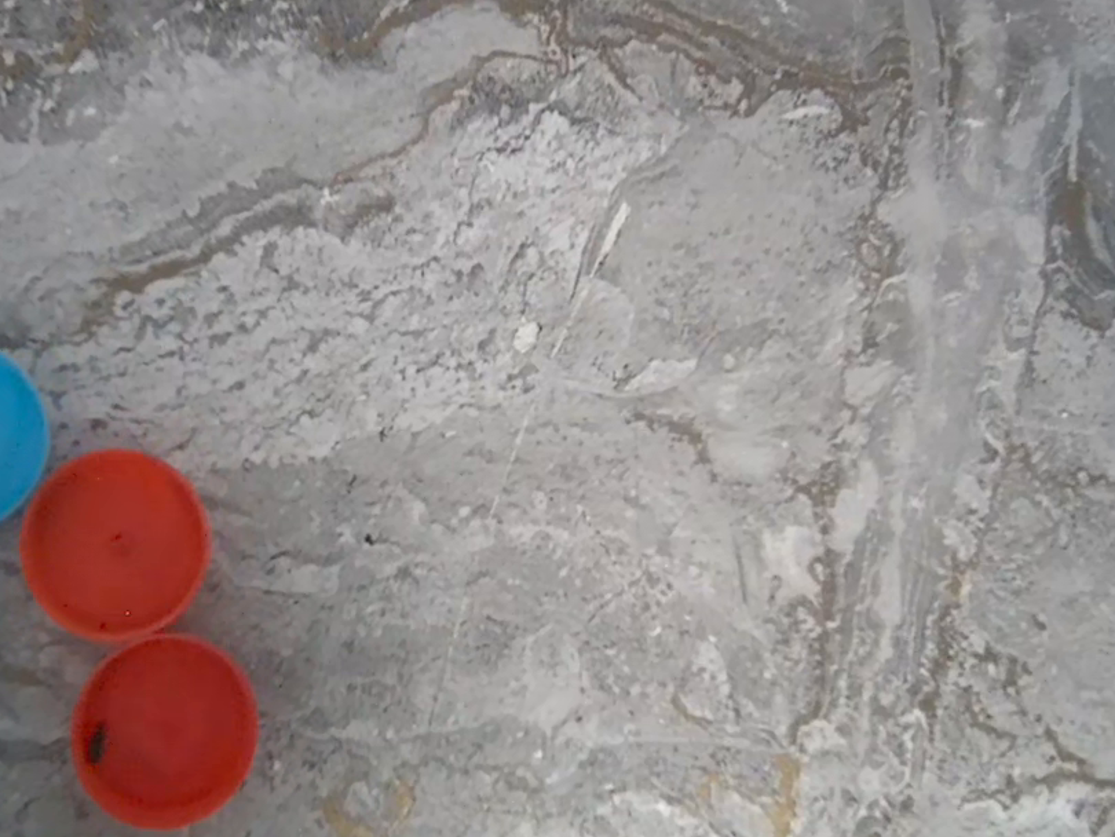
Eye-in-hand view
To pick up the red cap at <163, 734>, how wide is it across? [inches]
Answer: about 1.1 in
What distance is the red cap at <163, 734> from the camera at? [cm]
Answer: about 13.8 cm
